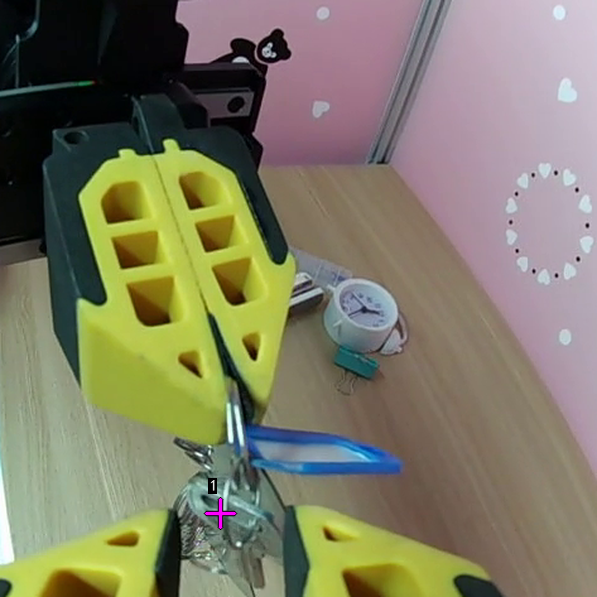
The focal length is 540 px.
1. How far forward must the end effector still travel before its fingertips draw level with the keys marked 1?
0.5 inches
